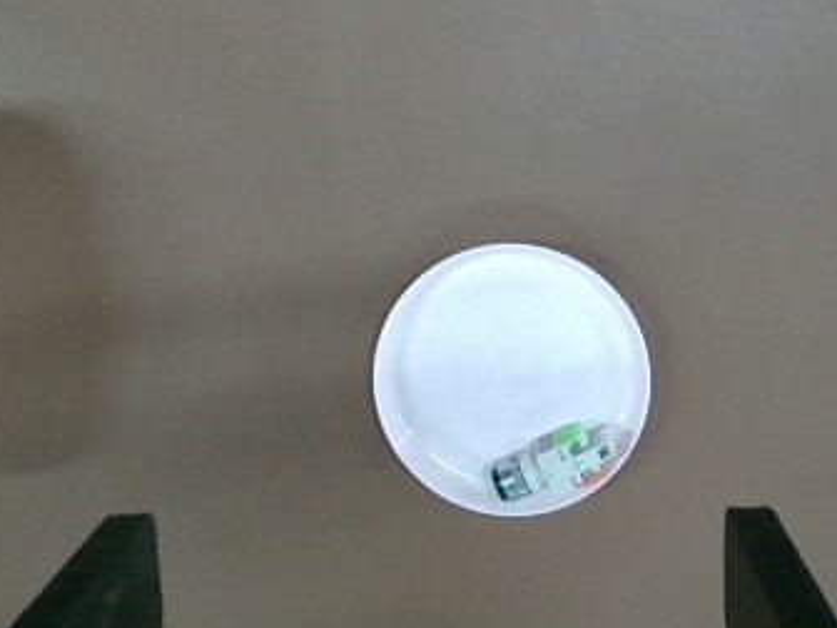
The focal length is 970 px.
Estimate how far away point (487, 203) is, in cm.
65.0
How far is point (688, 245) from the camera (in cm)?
64.5
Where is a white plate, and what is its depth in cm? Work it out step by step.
Location: (477, 362)
Opposite edges: (374, 381), (651, 381)
Apparent size = 651 - 374 = 277 px
Physical size ≈ 18.5 cm
Depth = focal length × physical size / apparent size = 970 × 18.5 / 277 = 64.8 cm
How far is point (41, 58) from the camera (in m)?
0.660
